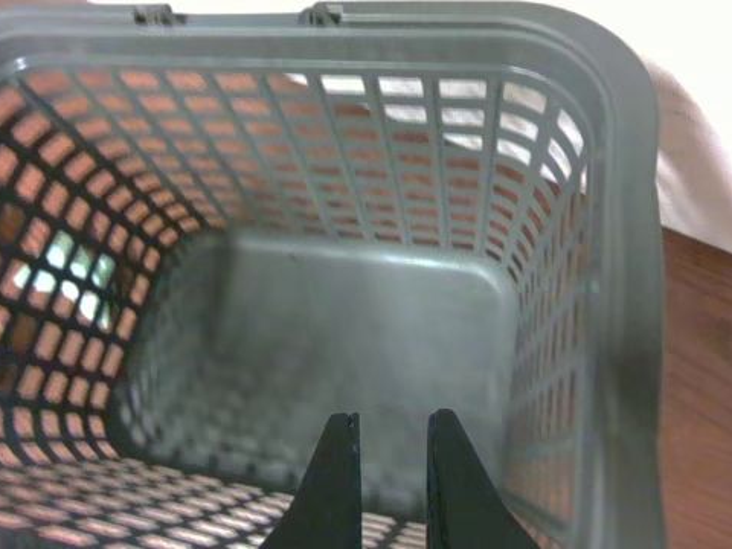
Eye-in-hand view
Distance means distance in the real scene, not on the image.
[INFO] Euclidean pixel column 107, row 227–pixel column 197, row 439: 206 mm.
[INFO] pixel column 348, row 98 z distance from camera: 309 mm.
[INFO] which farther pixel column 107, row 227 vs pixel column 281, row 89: Pixel column 107, row 227.
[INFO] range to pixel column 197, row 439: 450 mm.
